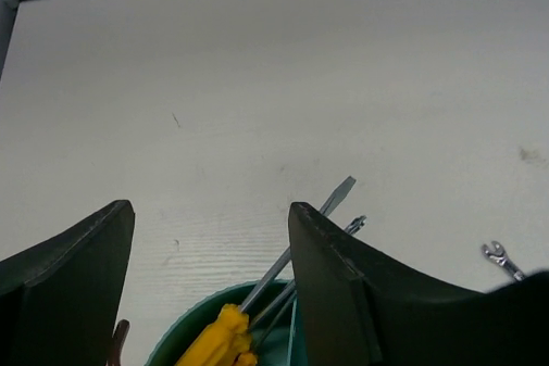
Relative to my gripper, is the round teal divided bowl near (187,328) on the left or the right? Reply in plain English. Hmm, left.
how far r the fingers from the thin silver wrench near (496,255)
Answer in centimetres. No need to be exact. Reply in plain English. My estimate: 26 cm.
my fingertips and the screwdriver near (223,340), less than 6 cm apart? (yes/no) no
